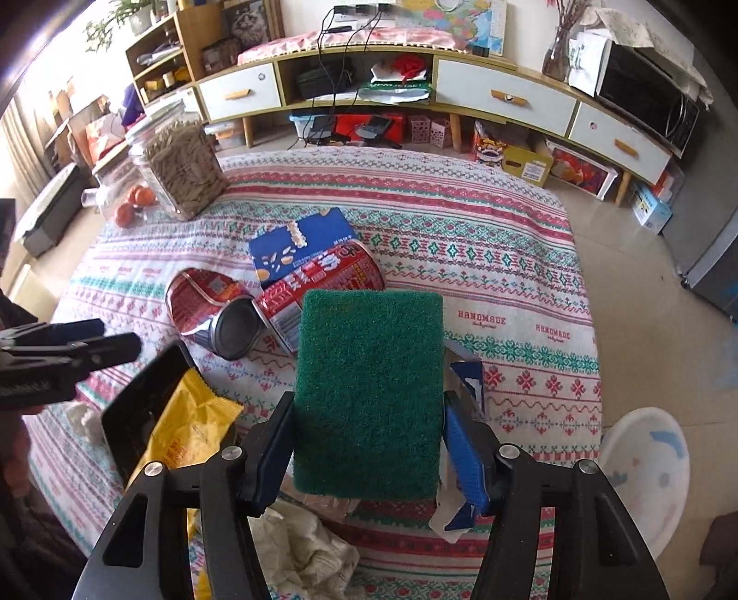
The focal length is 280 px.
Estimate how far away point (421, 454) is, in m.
0.099
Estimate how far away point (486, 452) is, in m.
0.073
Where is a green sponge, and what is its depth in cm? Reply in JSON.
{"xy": [370, 357], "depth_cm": 10.9}
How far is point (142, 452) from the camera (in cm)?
16.1
